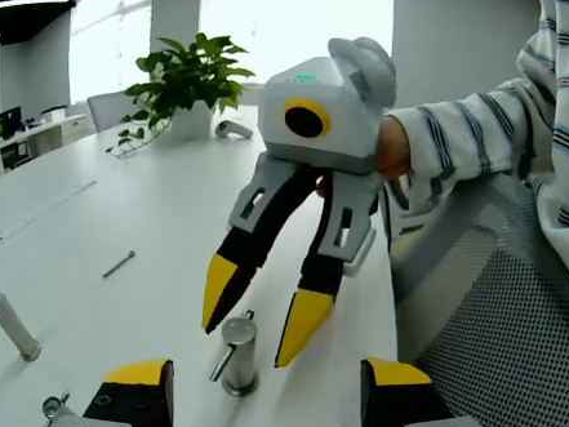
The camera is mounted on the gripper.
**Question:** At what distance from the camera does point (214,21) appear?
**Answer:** 2139 mm

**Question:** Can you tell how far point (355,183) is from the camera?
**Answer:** 173 mm

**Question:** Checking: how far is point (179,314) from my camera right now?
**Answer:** 218 mm

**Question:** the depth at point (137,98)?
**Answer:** 665 mm

